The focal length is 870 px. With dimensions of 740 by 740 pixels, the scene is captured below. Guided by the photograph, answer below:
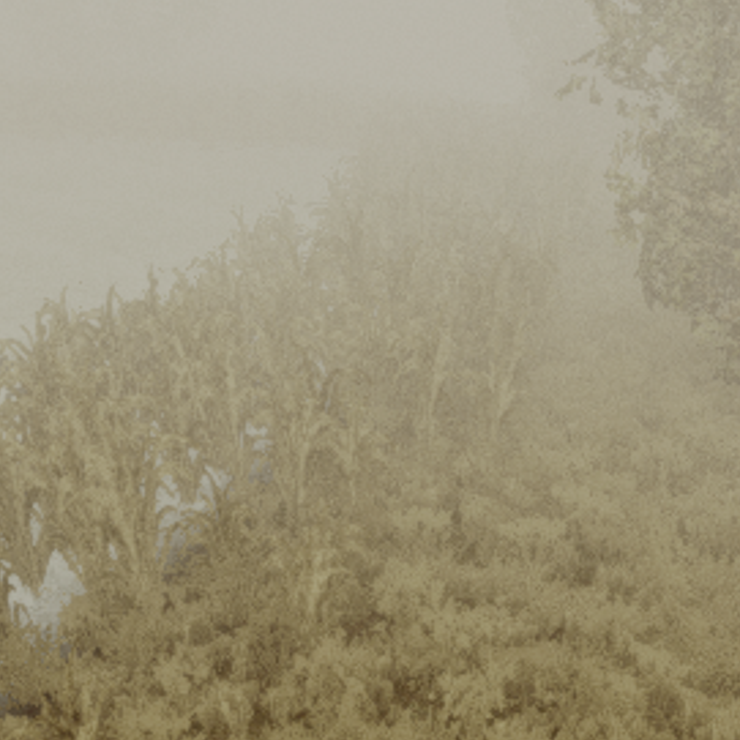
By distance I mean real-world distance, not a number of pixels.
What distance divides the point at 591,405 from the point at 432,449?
3.02 metres

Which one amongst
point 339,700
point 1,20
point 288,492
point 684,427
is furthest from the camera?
point 1,20

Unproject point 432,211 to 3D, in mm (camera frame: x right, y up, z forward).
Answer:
(1203, 2696, 16550)

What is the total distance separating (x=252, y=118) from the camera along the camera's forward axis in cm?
3369

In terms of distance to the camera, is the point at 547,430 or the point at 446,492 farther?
the point at 547,430

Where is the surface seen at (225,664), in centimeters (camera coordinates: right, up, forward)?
(-117, -243, 689)

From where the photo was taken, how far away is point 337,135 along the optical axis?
110ft

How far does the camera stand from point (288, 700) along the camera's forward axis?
20.4 feet

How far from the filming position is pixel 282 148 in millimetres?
33935

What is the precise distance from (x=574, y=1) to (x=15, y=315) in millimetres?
21448

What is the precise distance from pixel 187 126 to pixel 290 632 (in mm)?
30281

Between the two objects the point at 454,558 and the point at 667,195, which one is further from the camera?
the point at 667,195

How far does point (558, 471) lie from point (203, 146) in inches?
1069

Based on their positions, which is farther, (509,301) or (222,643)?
(509,301)

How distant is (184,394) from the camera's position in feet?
31.7

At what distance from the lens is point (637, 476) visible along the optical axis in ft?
31.6

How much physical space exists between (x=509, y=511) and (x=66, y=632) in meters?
4.08

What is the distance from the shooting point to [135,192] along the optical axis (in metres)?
27.2

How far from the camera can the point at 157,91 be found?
33.4m

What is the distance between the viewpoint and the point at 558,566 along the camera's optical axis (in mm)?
8081

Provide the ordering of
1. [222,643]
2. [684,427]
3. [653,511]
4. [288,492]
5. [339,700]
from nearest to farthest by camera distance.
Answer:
[339,700] < [222,643] < [653,511] < [288,492] < [684,427]
